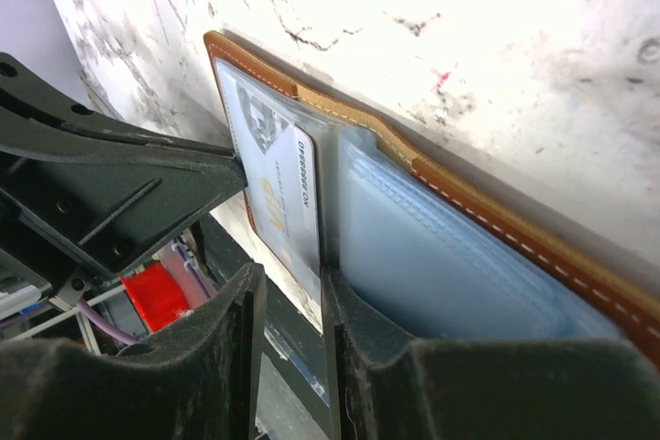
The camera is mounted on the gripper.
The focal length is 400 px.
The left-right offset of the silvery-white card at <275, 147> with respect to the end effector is 0.4 centimetres left.
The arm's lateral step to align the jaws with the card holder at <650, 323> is 5.9 centimetres right.
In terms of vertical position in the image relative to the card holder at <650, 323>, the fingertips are further up.
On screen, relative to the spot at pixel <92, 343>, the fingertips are higher.
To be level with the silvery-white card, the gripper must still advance 1.9 centimetres.
